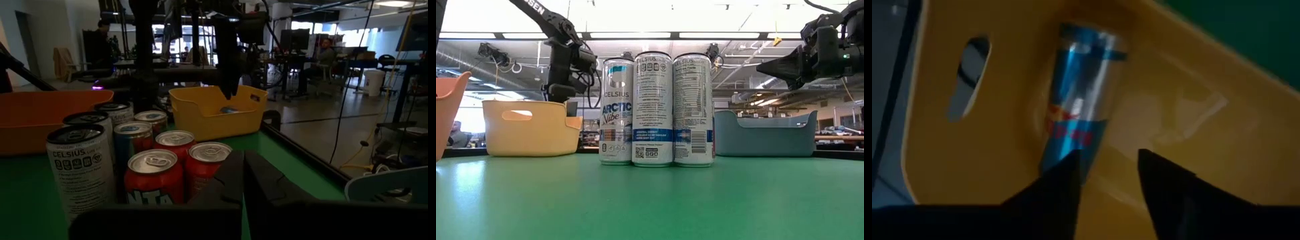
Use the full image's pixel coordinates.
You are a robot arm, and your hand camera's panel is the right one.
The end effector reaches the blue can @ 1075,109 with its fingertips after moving 0.02 m to the left, 0.01 m up and 0.06 m forward.
